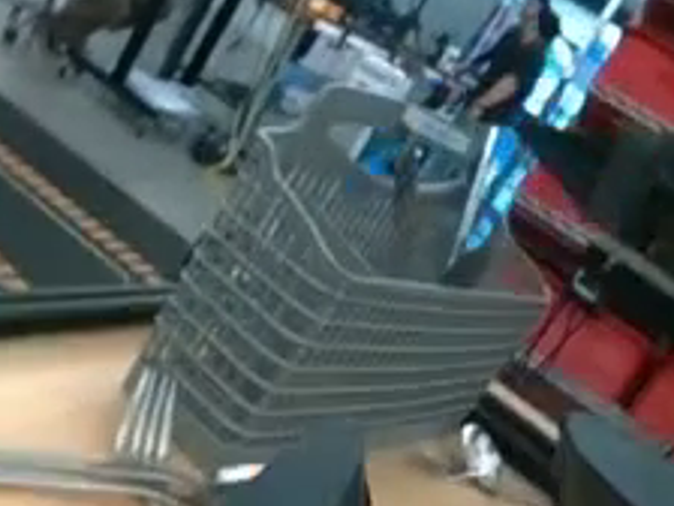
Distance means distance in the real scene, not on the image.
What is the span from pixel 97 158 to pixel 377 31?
1.594 metres

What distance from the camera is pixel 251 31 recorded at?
527.2 centimetres

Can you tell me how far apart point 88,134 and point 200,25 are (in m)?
1.057

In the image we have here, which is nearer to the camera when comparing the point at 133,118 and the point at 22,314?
the point at 22,314

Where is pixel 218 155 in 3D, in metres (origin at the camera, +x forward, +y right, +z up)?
(5.196, -0.619, 0.510)

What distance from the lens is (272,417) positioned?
20.18 inches

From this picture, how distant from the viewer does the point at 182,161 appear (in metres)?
4.924

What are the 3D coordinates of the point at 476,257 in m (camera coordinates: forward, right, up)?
(0.720, 0.104, -0.004)

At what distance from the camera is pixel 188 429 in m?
0.520

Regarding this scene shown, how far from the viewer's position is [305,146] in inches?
21.34

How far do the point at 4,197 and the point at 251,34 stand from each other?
7.602 ft

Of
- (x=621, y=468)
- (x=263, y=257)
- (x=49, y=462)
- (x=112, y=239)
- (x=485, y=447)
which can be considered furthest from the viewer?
(x=112, y=239)

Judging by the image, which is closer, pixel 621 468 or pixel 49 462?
pixel 621 468

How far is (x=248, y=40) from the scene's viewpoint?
5.282 meters

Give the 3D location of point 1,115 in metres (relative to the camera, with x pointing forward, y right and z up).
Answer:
(4.043, -1.358, 0.553)

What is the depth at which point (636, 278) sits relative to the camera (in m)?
1.375

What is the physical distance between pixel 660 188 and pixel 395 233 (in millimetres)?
179

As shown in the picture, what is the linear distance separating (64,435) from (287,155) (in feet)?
0.608

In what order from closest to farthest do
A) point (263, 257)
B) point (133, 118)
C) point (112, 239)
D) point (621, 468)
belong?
point (621, 468), point (263, 257), point (112, 239), point (133, 118)

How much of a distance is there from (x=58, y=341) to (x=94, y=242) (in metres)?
2.872

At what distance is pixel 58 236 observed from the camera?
3.213 meters

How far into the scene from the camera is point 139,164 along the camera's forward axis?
176.17 inches
